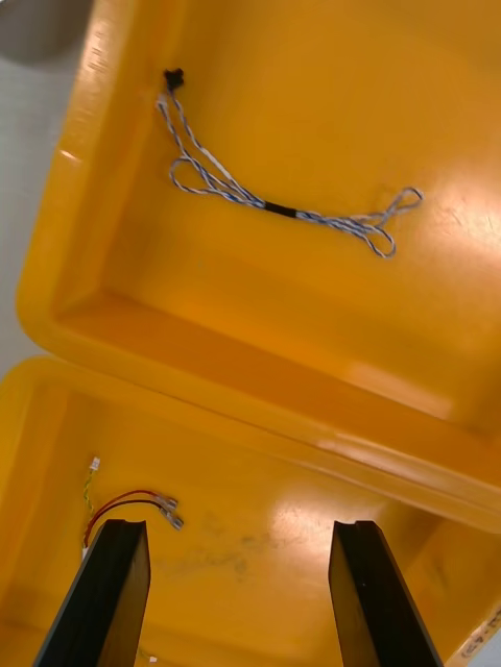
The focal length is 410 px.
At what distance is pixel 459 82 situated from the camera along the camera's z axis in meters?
0.223

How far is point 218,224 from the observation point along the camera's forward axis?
24.3 cm

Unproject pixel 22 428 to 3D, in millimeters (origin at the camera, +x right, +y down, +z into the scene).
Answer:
(-114, 50, 212)

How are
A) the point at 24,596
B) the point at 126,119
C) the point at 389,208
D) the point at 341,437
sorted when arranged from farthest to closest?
the point at 24,596
the point at 389,208
the point at 341,437
the point at 126,119

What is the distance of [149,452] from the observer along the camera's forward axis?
292 mm

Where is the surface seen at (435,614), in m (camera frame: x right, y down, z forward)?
(0.145, 0.210, 0.303)

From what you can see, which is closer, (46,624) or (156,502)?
(156,502)

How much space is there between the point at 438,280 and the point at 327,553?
228 mm

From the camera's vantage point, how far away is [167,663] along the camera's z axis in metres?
0.360

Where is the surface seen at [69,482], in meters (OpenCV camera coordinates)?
(-0.125, 0.109, 0.298)

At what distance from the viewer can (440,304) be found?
263 millimetres

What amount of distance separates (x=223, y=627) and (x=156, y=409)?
10.15 inches

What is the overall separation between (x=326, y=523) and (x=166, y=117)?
0.301 meters

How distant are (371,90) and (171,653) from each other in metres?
0.456

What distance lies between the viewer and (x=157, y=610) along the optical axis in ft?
1.118

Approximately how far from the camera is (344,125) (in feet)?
0.748

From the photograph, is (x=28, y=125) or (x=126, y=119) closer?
(x=126, y=119)

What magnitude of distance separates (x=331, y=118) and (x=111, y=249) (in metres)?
0.147

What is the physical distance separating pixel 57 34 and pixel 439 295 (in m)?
0.263

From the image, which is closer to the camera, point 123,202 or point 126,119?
point 126,119

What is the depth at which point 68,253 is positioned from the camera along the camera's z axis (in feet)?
0.614

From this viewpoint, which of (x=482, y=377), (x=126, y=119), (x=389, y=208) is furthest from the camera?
(x=482, y=377)

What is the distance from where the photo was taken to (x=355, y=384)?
0.280m
